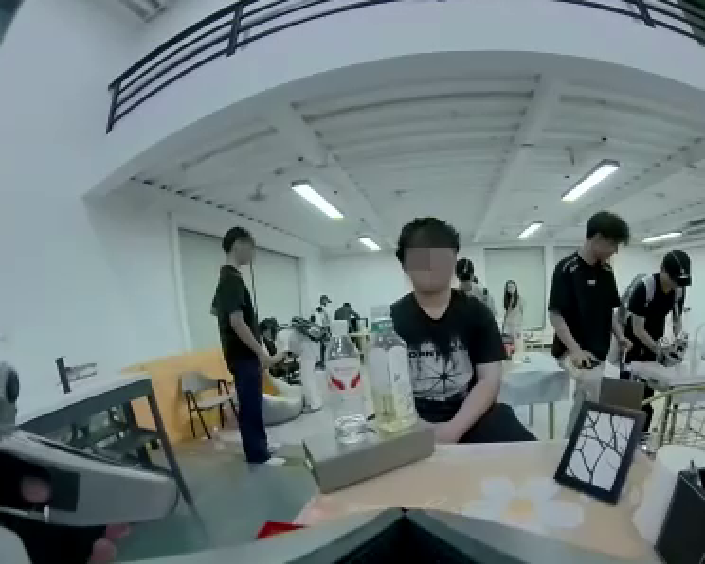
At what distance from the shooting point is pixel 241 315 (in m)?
1.85

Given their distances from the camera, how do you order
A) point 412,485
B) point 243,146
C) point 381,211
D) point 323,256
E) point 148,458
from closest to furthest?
point 412,485 → point 148,458 → point 243,146 → point 381,211 → point 323,256

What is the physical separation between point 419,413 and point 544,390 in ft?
4.39

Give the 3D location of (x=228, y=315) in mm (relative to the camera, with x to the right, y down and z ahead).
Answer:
(-801, 185, 1835)

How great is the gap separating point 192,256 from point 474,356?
3.68 m

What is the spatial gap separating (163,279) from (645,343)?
4.41 meters

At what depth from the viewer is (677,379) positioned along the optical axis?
892 mm

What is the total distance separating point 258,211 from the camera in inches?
170.00

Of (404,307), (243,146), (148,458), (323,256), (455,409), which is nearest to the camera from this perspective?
(455,409)

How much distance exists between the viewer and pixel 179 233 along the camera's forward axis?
11.365 feet

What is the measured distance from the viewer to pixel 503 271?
4735mm

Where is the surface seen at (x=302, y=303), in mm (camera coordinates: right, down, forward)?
(-930, 383, 5388)

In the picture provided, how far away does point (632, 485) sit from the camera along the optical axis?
0.761 ft

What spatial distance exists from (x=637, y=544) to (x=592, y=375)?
1.37 metres

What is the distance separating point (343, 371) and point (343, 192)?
3.71 meters

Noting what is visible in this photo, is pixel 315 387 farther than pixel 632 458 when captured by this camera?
Yes

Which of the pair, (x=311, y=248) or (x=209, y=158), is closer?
(x=209, y=158)

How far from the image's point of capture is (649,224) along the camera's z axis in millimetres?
3760

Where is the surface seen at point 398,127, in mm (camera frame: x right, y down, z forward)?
(380, -1451, 2645)

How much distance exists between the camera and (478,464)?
0.41 m

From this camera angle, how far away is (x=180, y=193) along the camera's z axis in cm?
342.7

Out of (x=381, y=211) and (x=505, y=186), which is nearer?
(x=505, y=186)

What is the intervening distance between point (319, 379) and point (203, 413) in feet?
4.78
